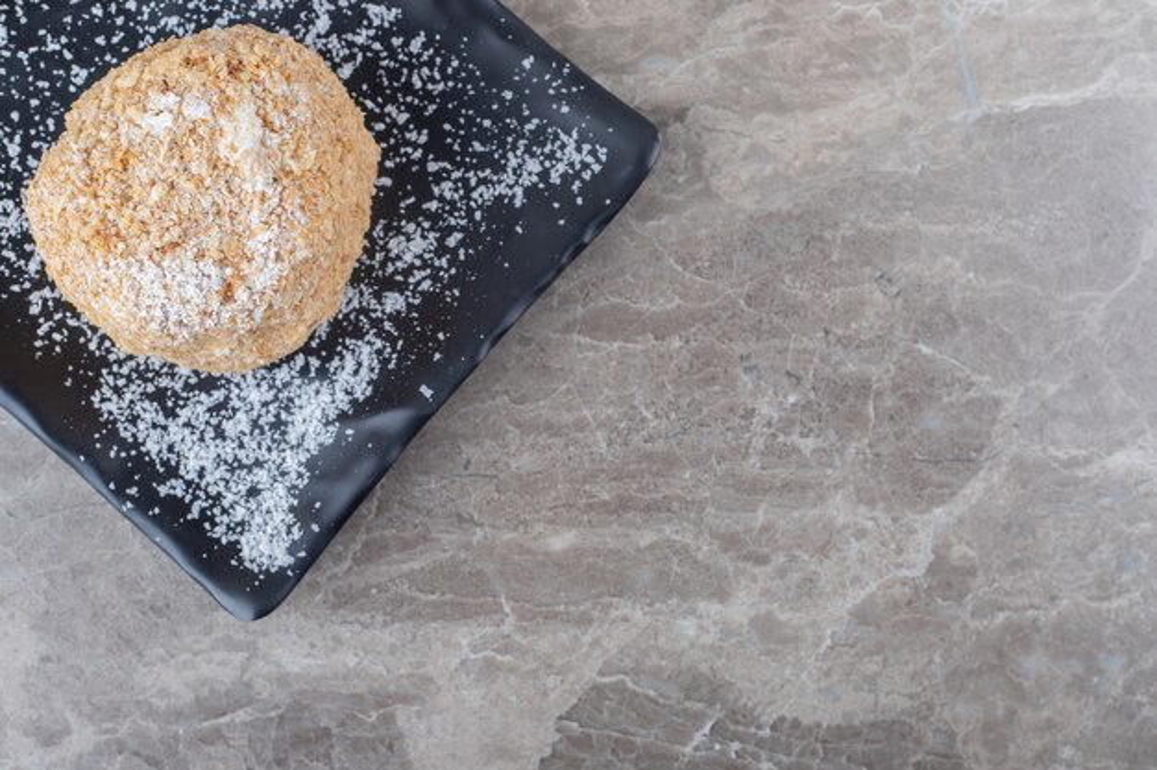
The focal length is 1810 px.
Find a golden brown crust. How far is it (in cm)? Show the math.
Position in the image: (209, 200)
Endpoints: (91, 318), (331, 74)
Apparent span = sqrt((331 - 91)**2 + (318 - 74)**2) = 342 px
True span ~ 7.0 cm
Distance = focal length * true span / apparent span = 1810 * 7.0 / 342 = 37.0 cm
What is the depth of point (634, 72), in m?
0.432
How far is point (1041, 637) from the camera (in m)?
0.440
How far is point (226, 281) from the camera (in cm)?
37.0
